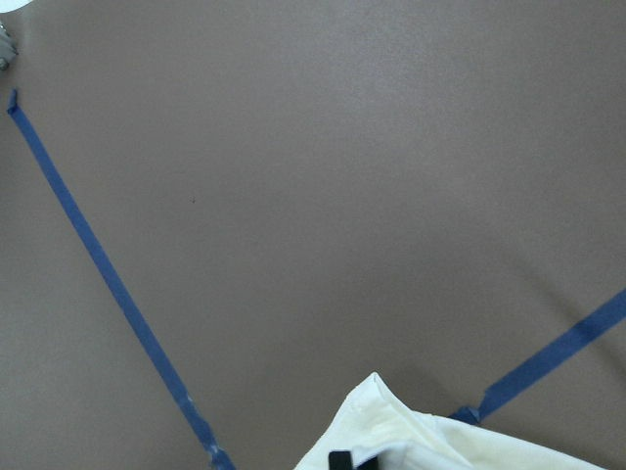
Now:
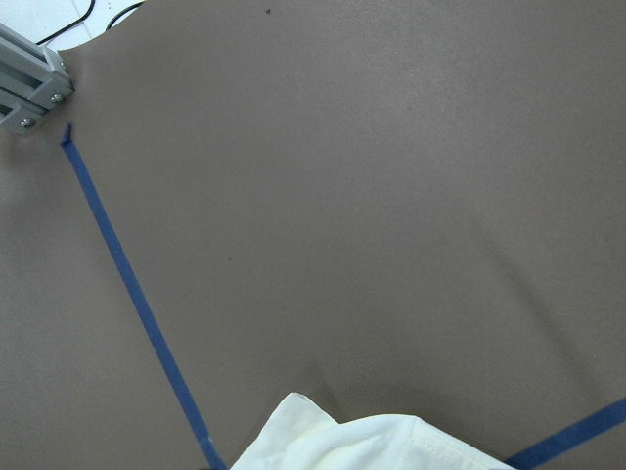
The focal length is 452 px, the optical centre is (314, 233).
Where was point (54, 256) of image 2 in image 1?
[9, 229]
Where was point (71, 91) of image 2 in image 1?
[15, 55]
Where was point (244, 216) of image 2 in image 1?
[205, 157]
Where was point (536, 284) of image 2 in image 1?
[524, 179]
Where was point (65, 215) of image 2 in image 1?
[17, 185]
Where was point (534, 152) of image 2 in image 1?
[506, 42]
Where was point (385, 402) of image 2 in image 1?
[375, 331]
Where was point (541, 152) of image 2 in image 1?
[513, 40]
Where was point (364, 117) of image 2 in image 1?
[323, 35]
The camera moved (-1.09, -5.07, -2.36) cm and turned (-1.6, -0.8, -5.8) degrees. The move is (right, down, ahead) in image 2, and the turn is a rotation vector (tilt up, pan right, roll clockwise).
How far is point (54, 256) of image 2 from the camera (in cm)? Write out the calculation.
Match in image 1: (9, 229)
Lens distortion: small
Corrected for the turn = (9, 229) rotated by (1.6, 0.8, 5.8) degrees = (20, 186)
Disparity in y = 186 - 256 = -70 px
Pixels from centre = 186 - 233 = -47 px
Depth = (focal length * move down - pixels from centre * move ahead) / disparity = (452 * (-5.07) - (-47) * (-2.36)) / (-70) = (-2291.64 - 110.92) / (-70) = -2402.56 / (-70) = 34.3 cm
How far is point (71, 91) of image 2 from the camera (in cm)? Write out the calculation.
Match in image 1: (15, 55)
Lens distortion: small
Corrected for the turn = (15, 55) rotated by (1.6, 0.8, 5.8) degrees = (41, 13)
Disparity in y = 13 - 91 = -78 px
Pixels from centre = 13 - 233 = -220 px
Depth = (focal length * move down - pixels from centre * move ahead) / disparity = (452 * (-5.07) - (-220) * (-2.36)) / (-78) = (-2291.64 - 519.2) / (-78) = -2810.84 / (-78) = 36.0 cm
